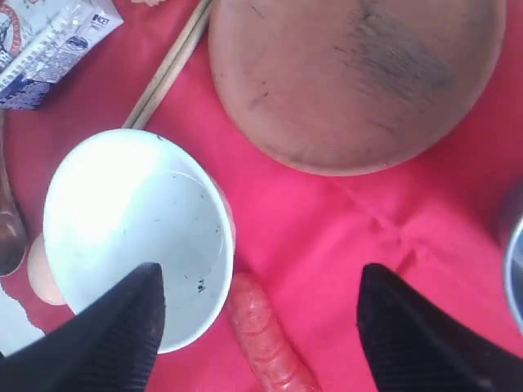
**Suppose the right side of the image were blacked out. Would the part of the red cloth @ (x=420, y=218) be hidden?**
yes

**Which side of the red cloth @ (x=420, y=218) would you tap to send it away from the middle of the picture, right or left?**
left

